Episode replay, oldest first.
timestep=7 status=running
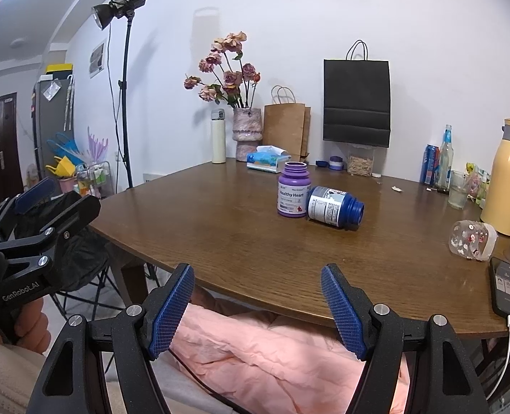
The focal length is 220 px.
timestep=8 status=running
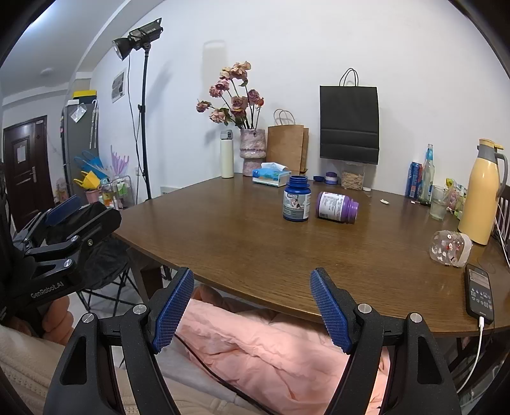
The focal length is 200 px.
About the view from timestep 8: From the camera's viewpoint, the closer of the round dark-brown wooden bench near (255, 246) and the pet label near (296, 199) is the round dark-brown wooden bench.
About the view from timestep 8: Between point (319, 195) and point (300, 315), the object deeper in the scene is point (319, 195).
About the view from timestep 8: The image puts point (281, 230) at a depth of 16 inches.
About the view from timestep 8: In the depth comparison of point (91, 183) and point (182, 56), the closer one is point (182, 56).
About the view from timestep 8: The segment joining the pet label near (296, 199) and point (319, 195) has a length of 3 inches.
